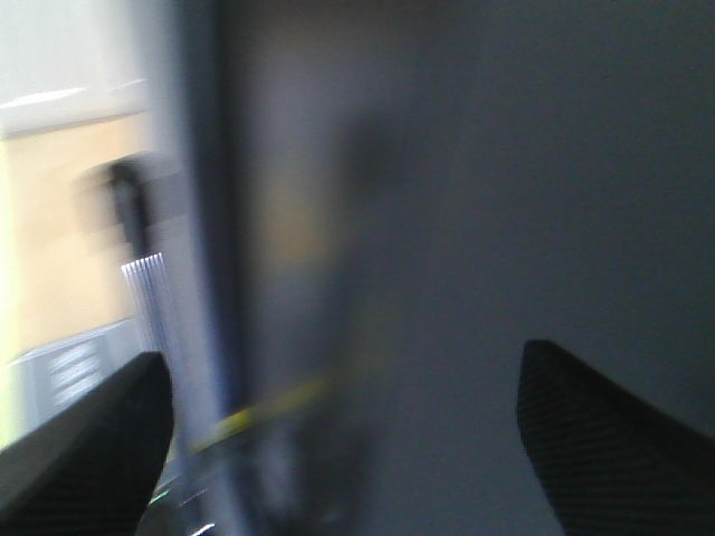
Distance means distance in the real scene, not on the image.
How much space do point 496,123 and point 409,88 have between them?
0.120ft

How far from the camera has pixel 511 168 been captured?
165 mm

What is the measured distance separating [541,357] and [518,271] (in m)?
0.06

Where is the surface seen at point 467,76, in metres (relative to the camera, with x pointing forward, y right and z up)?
(0.170, 0.038, 0.051)

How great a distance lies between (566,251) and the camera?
157mm

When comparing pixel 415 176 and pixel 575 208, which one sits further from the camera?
pixel 415 176

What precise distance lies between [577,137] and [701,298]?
4.9 centimetres

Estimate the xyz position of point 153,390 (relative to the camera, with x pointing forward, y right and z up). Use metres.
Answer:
(0.108, -0.037, -0.029)

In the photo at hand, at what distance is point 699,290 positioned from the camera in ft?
0.42

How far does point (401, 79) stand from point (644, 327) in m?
0.11

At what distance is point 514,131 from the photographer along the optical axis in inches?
6.32

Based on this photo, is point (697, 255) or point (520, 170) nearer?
point (697, 255)

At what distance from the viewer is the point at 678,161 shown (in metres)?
0.13

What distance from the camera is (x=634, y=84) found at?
0.429 feet

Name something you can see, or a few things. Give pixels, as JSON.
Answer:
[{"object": "door", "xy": [447, 223]}]

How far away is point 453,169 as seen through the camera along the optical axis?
7.24 inches

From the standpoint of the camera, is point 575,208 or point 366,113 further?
point 366,113

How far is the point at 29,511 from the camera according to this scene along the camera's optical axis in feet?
0.22
